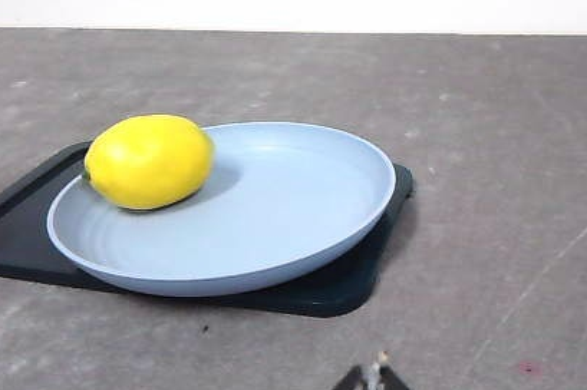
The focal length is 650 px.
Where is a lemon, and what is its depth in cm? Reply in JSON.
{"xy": [151, 159], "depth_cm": 37.9}
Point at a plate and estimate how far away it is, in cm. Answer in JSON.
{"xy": [289, 210], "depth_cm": 40.3}
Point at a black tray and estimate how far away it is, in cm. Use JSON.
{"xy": [0, 222], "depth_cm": 41.4}
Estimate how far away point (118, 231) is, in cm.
38.7
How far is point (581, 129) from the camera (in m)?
0.507
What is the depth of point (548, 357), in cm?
29.8
